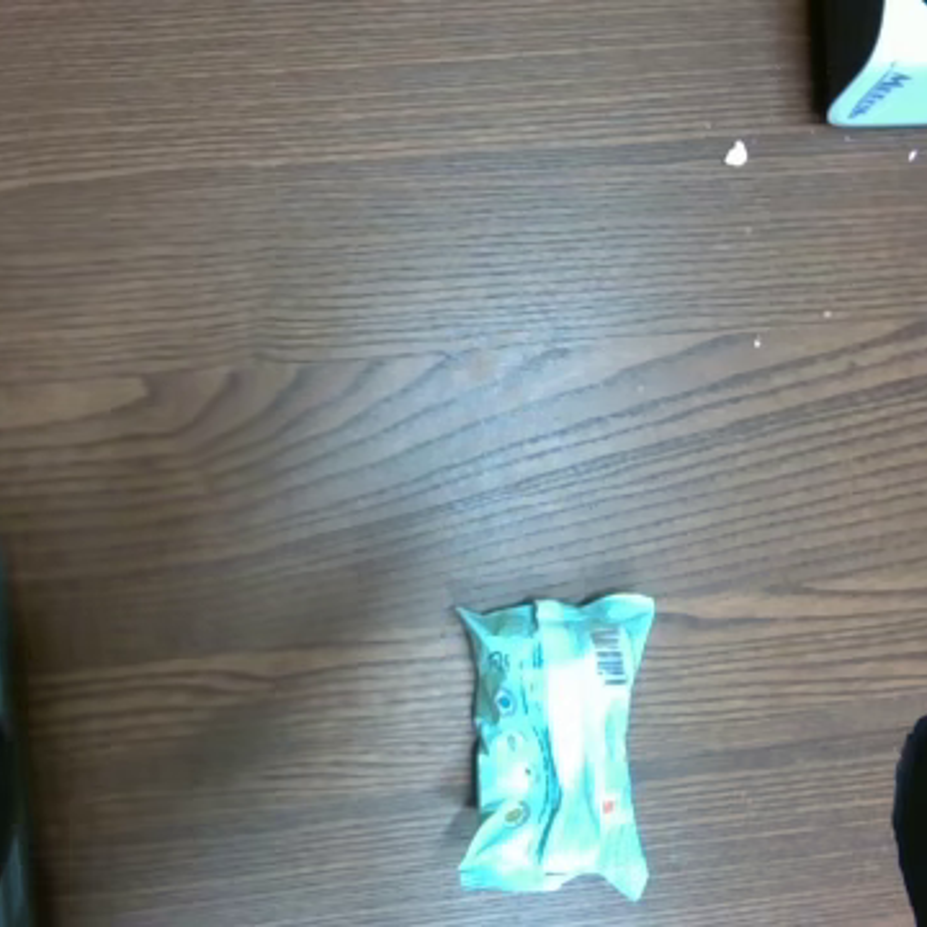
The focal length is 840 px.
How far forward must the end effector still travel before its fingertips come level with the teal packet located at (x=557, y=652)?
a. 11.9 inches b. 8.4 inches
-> b
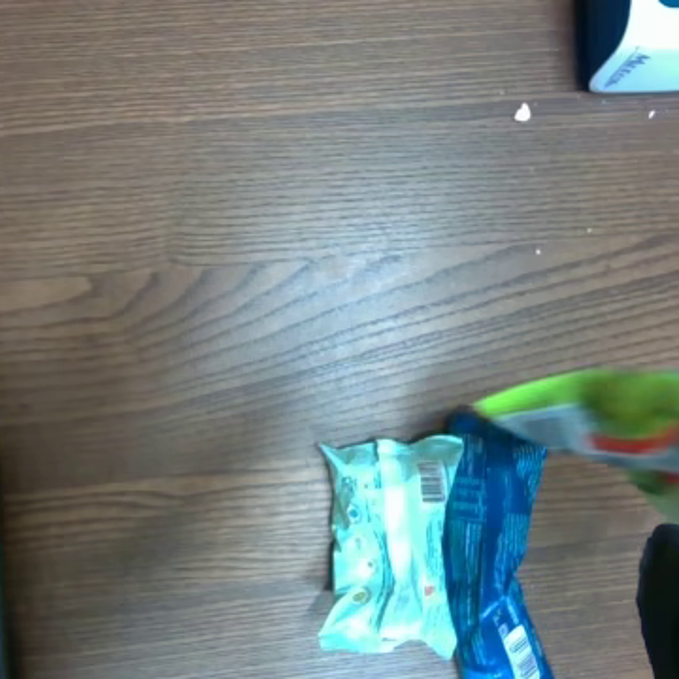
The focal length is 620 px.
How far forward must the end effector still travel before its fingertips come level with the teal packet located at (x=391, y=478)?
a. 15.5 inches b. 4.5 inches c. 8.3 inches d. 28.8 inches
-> c
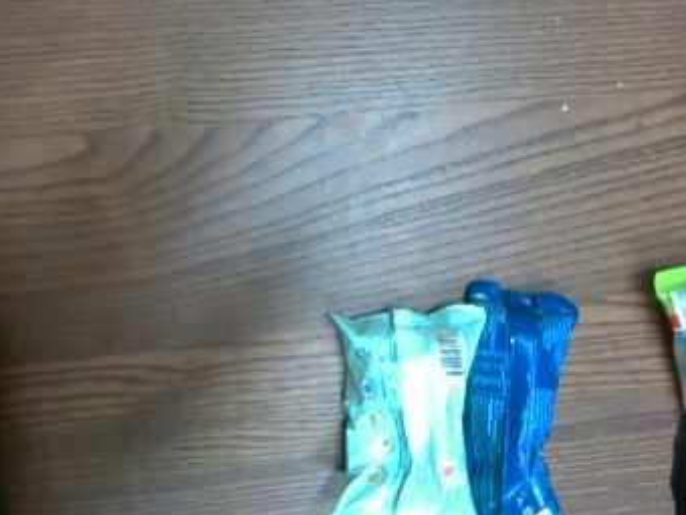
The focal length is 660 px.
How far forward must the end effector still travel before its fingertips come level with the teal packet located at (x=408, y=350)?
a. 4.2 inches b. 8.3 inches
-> b
